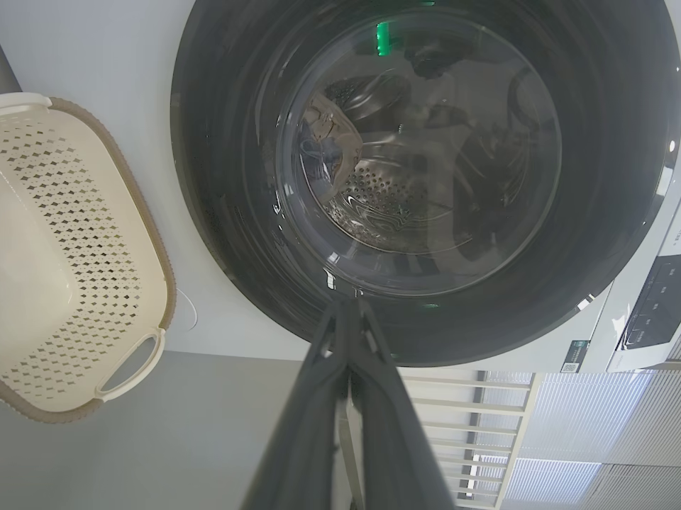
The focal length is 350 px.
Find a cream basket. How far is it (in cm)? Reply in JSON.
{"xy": [41, 285], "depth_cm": 41.9}
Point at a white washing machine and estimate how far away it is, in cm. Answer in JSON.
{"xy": [236, 89], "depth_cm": 31.7}
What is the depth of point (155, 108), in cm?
36.7
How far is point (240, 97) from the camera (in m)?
0.321
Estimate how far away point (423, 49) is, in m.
0.324
